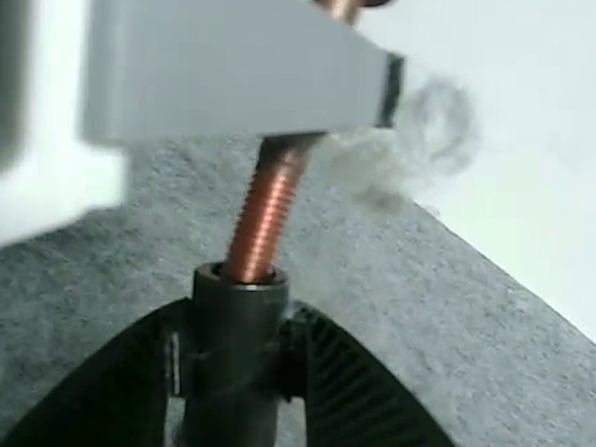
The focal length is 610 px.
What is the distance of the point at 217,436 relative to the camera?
12.0 centimetres

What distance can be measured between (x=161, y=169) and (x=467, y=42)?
24.2cm

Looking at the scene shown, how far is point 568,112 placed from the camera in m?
0.424

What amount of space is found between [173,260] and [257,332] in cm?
20.5

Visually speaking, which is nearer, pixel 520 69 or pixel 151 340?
pixel 151 340

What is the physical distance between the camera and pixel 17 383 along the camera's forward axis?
22.4cm

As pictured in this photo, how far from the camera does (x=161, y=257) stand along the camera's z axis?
1.026ft

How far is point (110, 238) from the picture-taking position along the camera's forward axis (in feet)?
1.007

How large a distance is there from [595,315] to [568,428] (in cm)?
11.7

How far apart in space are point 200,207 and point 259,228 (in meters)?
0.250

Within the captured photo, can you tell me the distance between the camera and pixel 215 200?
1.235 ft

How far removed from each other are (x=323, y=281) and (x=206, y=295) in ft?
0.803

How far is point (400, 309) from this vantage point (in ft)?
1.228

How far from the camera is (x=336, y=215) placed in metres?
0.428

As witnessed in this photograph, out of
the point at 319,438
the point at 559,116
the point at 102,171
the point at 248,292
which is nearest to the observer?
the point at 102,171

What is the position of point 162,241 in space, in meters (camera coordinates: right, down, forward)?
(-0.072, 0.009, 0.323)

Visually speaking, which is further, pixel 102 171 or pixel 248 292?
pixel 248 292

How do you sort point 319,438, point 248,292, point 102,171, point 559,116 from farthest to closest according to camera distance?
point 559,116, point 248,292, point 319,438, point 102,171

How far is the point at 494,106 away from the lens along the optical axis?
450mm

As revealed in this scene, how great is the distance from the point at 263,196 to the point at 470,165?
37.8 centimetres

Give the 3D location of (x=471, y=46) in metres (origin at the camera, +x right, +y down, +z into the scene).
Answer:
(0.126, -0.129, 0.449)

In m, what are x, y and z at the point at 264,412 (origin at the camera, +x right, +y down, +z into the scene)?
(-0.007, 0.037, 0.122)

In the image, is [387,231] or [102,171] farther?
[387,231]
